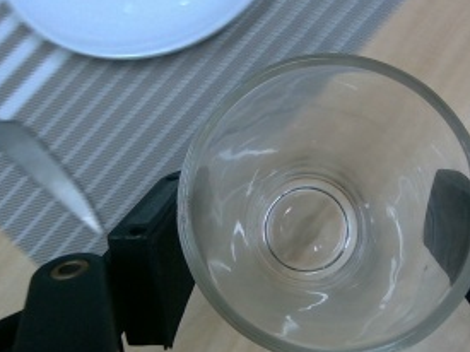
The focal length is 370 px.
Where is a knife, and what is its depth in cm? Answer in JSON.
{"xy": [11, 137], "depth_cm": 24.3}
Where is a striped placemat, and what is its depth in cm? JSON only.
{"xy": [115, 113], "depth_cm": 24.4}
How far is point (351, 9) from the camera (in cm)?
24.7
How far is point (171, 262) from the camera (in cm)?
7.9
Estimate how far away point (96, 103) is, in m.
0.25
